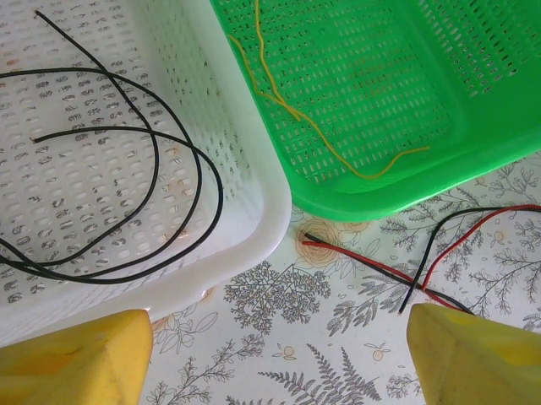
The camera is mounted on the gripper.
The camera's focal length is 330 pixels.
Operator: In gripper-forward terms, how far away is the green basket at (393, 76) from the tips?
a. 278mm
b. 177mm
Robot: a
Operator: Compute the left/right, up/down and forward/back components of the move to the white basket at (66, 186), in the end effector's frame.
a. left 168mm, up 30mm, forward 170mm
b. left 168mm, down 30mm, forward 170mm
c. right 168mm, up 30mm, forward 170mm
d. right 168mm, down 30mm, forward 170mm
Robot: b
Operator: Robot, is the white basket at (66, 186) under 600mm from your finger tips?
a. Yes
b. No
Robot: a
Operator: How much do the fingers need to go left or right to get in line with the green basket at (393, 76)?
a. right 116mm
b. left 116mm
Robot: a
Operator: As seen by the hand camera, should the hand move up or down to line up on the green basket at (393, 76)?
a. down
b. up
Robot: b
